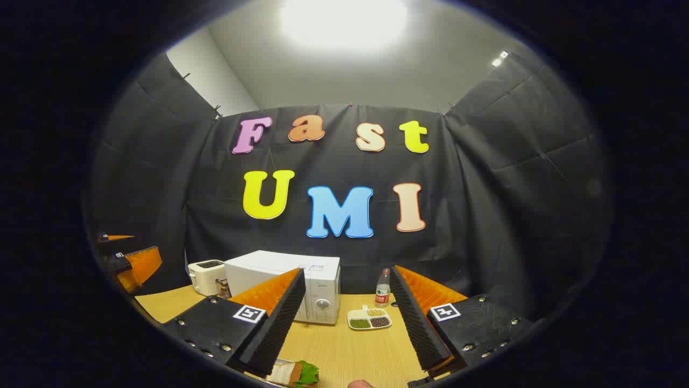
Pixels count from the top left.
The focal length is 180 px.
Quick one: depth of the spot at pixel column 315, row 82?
201.6 centimetres
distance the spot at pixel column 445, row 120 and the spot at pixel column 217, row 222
177.3 centimetres
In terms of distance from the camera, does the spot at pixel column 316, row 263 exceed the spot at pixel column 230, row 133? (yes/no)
no
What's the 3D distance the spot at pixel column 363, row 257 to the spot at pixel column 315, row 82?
266.8 centimetres
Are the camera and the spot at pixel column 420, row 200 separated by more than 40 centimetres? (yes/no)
yes
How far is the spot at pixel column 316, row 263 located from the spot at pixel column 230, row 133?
119.2 centimetres
